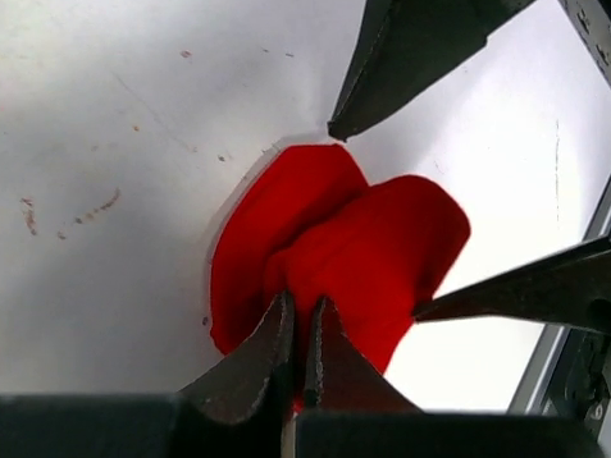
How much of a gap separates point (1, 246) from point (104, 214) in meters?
0.024

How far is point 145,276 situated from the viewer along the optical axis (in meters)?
0.138

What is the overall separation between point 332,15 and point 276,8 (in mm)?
27

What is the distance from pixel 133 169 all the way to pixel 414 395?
15.1 cm

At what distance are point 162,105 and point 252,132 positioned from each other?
31 mm

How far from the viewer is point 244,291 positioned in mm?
149

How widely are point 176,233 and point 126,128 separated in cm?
3.1

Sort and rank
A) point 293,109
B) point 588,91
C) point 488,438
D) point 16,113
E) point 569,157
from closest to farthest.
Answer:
1. point 488,438
2. point 16,113
3. point 293,109
4. point 569,157
5. point 588,91

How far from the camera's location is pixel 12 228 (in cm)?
11.8

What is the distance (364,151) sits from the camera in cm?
19.6

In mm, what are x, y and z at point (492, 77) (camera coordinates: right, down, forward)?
(100, -81, 263)

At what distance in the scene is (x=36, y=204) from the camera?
0.399ft

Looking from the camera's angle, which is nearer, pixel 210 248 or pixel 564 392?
pixel 210 248

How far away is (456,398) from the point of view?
23.6 centimetres

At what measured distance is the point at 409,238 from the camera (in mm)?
150

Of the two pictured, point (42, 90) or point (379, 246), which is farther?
point (379, 246)

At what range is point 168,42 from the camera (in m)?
0.144

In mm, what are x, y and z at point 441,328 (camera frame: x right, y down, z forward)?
(63, 46, 228)

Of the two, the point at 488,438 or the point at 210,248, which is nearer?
the point at 488,438

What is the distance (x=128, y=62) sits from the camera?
5.38 inches

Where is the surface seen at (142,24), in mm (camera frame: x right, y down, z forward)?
(-44, -56, 140)

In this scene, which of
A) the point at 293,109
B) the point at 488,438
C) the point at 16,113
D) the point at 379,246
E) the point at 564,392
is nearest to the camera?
the point at 488,438

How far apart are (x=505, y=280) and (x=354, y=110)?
75 millimetres
